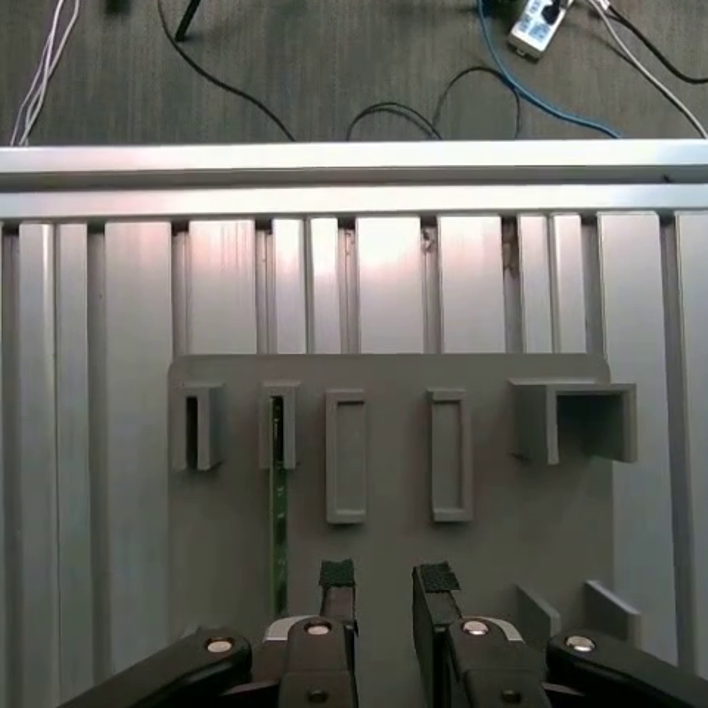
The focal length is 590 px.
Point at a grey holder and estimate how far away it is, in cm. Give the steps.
Position in the image: (590, 416)
Endpoints: (515, 422), (636, 422)
Span in pixels = 636 - 515 = 121 px
Physical span ~ 5.0 cm
Distance = focal length * physical span / span in pixels = 590 * 5.0 / 121 = 24.4 cm
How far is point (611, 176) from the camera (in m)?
0.292
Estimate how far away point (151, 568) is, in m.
0.270
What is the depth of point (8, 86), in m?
1.119
